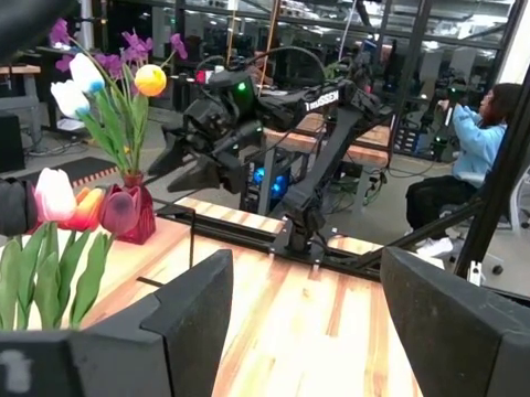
how far ahead of the gripper tips is the dark-headed tulip seen at (9, 211) along its axis
Give it in cm. -> 15.6 cm
gripper to the dark-headed tulip seen at (9, 211): go left or go right? -> left
